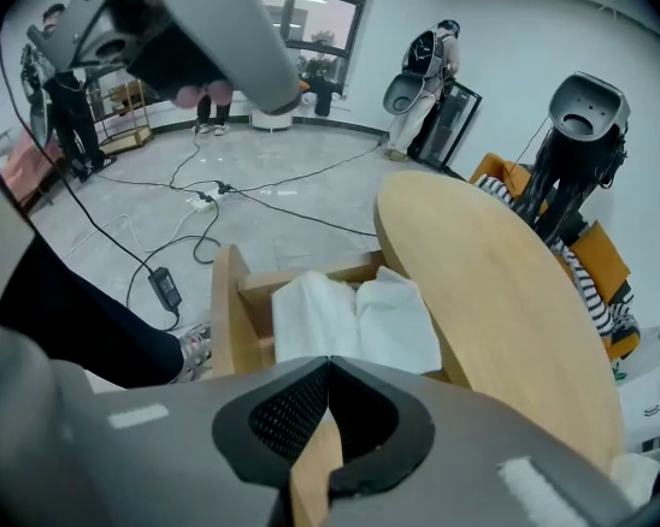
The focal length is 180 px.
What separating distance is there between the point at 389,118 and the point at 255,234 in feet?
9.476

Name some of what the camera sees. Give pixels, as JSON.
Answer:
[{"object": "shoe", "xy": [190, 349]}]

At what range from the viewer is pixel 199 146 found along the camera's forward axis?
124.5 cm

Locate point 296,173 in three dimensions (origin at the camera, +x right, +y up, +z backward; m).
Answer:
(-0.219, 0.597, -1.135)

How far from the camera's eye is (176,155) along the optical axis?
3.615 feet

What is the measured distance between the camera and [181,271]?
1.832ft

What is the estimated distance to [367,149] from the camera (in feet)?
5.957

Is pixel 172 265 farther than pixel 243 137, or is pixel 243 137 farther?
pixel 243 137

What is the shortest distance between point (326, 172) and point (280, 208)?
56.7cm

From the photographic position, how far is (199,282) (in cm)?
55.2

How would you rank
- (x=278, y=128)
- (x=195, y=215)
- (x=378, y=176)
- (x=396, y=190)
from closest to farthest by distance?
(x=396, y=190) → (x=195, y=215) → (x=378, y=176) → (x=278, y=128)

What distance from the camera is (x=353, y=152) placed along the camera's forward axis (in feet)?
5.402

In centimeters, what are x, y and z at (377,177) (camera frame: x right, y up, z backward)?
(37.6, 68.4, -135.0)

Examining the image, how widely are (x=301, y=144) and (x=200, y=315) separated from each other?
5.393ft

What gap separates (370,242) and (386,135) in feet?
8.566

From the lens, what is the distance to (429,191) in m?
0.242

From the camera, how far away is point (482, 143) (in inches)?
57.76

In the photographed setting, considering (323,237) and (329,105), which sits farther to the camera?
(329,105)
